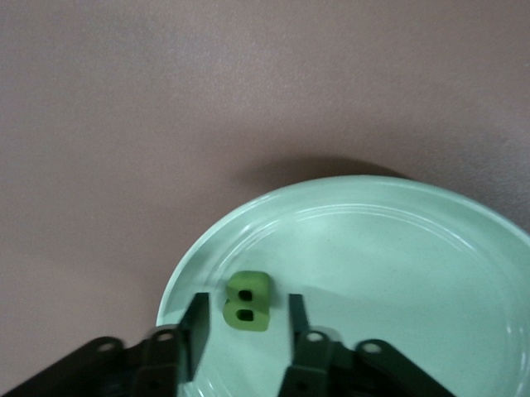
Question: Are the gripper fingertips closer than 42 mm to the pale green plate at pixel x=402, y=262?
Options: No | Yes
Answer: No

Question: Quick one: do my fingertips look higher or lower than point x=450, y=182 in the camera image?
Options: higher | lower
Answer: lower

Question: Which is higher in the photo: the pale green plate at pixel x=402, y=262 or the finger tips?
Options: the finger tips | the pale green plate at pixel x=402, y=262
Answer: the pale green plate at pixel x=402, y=262

